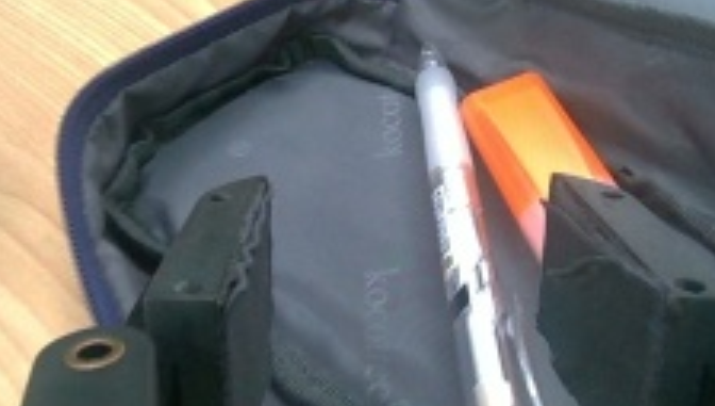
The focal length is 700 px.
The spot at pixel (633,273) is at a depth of 77 millimetres.
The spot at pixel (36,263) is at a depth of 206 millimetres.
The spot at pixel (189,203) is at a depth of 192 millimetres.
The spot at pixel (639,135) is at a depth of 187 millimetres.
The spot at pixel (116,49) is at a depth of 270 millimetres.
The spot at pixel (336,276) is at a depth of 177 millimetres.
